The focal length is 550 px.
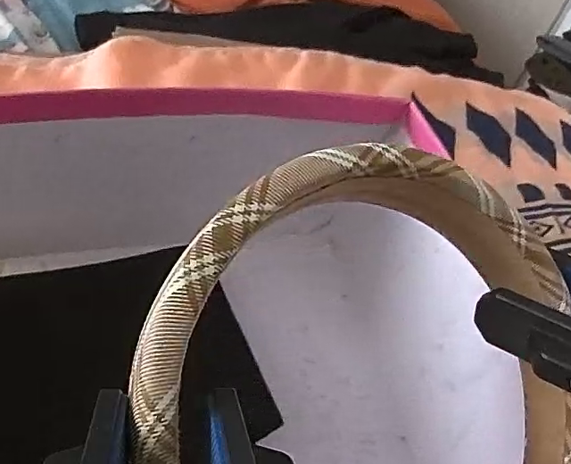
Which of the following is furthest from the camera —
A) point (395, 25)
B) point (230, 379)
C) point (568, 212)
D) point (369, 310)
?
point (395, 25)

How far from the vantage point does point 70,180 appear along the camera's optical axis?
0.20 metres

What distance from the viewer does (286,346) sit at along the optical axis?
10.25 inches

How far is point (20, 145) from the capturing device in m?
0.18

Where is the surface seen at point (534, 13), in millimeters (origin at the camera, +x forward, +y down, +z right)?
(1643, -735, 881)

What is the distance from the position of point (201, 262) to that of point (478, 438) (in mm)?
162

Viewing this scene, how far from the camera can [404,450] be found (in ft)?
0.82

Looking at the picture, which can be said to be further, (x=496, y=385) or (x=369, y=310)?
(x=369, y=310)

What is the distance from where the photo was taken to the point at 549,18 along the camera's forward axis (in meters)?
1.59

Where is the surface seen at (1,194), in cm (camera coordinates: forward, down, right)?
(19.5, -1.6, -11.0)

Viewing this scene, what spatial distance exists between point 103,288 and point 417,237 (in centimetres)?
14.0

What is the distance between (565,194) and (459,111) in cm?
12.4

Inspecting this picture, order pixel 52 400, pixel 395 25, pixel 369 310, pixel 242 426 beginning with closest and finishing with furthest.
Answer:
pixel 242 426 < pixel 52 400 < pixel 369 310 < pixel 395 25

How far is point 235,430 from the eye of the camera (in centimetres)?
9.9

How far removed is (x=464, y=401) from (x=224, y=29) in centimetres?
49.0

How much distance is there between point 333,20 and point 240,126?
45.3cm

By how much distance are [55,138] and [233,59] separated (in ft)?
0.75

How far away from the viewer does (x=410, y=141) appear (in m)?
0.24

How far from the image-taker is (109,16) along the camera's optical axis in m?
0.54

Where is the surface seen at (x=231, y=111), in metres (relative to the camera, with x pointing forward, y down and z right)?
(0.211, -0.047, -0.020)

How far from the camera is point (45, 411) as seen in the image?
6.92 inches

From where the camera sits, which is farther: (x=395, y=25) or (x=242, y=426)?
(x=395, y=25)

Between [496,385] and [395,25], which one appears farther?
[395,25]
